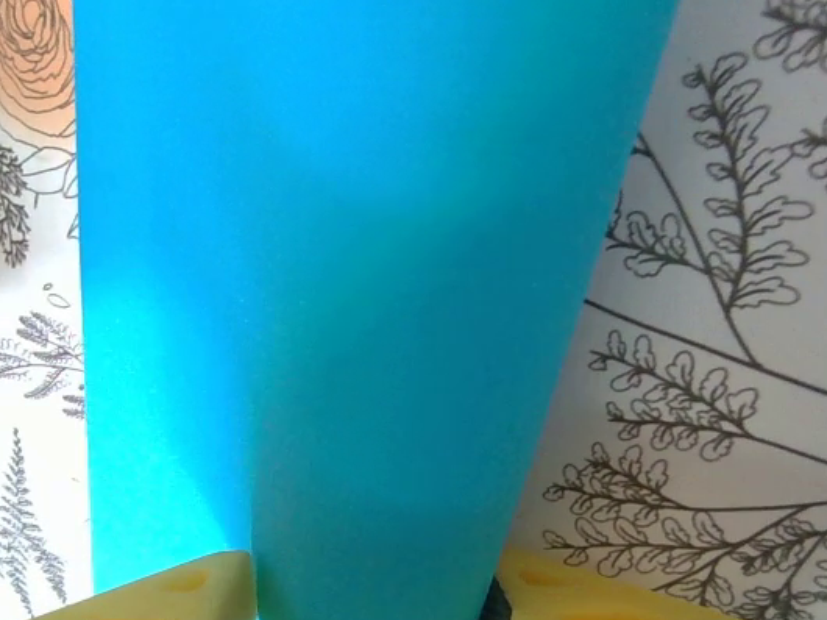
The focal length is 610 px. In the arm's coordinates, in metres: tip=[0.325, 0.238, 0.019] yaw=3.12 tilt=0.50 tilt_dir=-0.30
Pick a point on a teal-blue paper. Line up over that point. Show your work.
Teal-blue paper: pixel (351, 172)
Where the gripper would land: (361, 575)
Gap right in the picture: about 0.002 m
Gap up in the picture: about 0.059 m
Picture right, in the arm's axes = (cos(yaw), sin(yaw)) = (cos(3.12), sin(3.12)) = (-1.000, 0.022)
Picture up, in the arm's axes = (-sin(yaw), cos(yaw)) = (-0.022, -1.000)
Move = gap right * picture right + gap up * picture up = 0.002 * (-1.000, 0.022) + 0.059 * (-0.022, -1.000) = (-0.003, -0.059) m
Goal = tip + move = (0.325, 0.238) + (-0.003, -0.059) = (0.322, 0.179) m
Distance to move = sqrt((-0.003)^2 + (-0.059)^2) = 0.059 m
Lined up before moving (within 0.02 m)? 0.059 >= 0.02, so no
